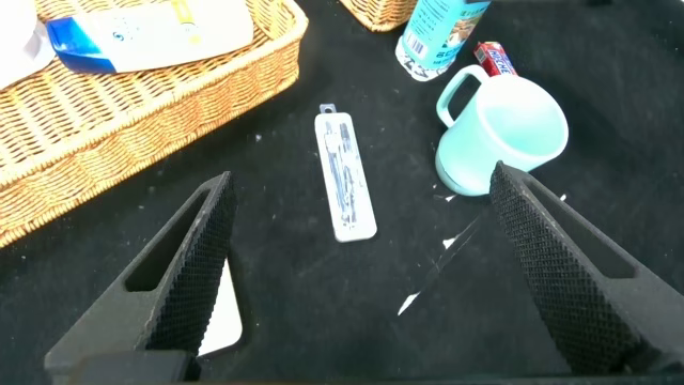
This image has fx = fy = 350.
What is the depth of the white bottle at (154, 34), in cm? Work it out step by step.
Real span ~ 16.3 cm
Endpoints: (56, 50), (251, 20)
Span in the image = sqrt((251 - 56)**2 + (50 - 20)**2) = 197 px
Distance = focal length * real span / span in the image = 350 * 16.3 / 197 = 29.0 cm
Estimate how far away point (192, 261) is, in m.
0.083
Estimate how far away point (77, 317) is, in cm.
24.3
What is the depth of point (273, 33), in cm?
34.8
